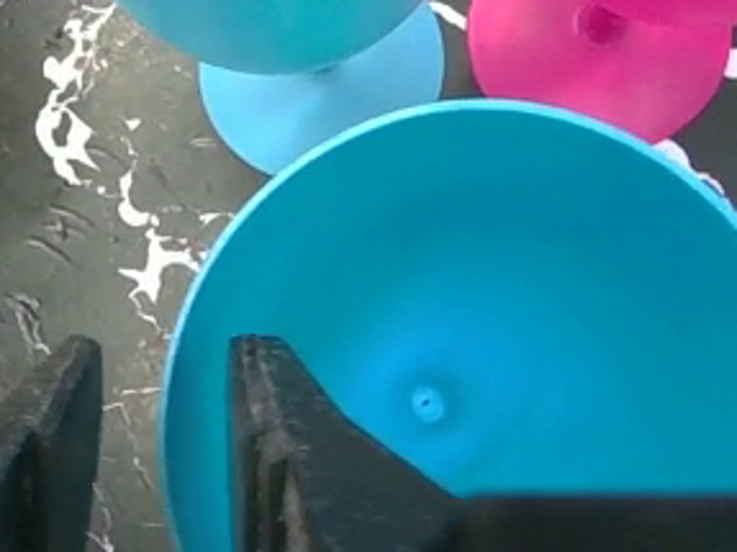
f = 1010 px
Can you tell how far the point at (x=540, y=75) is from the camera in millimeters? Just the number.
301
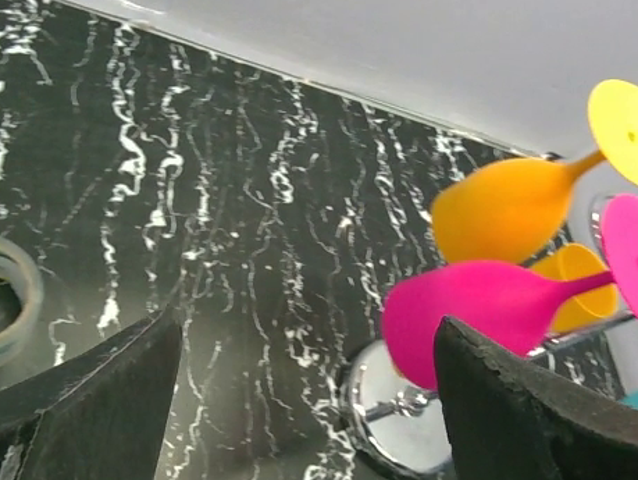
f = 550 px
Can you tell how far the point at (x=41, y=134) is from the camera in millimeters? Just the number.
508
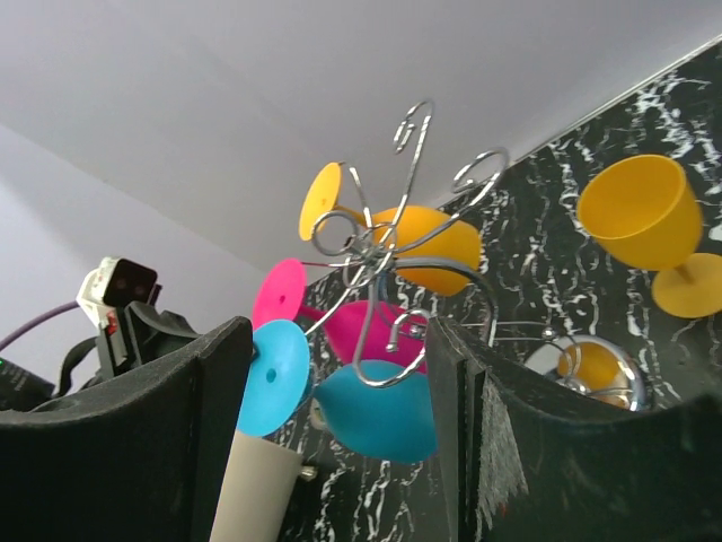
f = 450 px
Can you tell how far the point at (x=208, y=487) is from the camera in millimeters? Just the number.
102
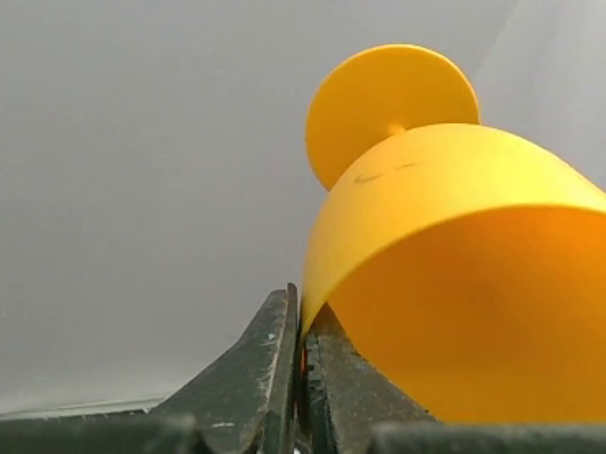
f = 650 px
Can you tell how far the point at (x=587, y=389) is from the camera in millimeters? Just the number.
154
